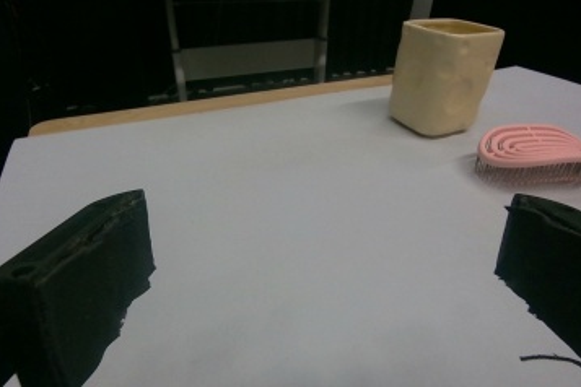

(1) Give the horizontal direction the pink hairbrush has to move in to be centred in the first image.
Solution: left
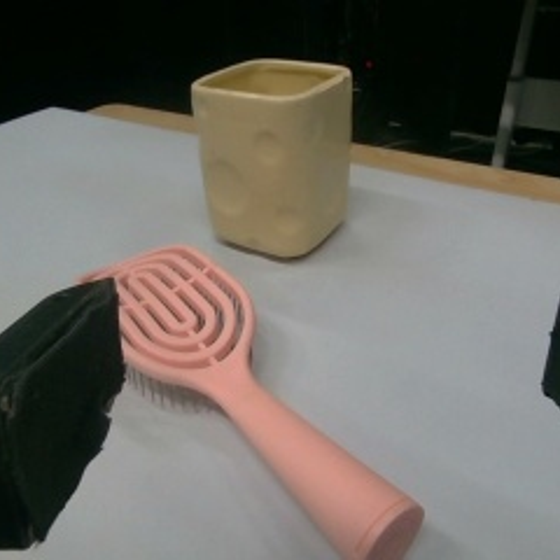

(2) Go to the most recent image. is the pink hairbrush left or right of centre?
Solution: left
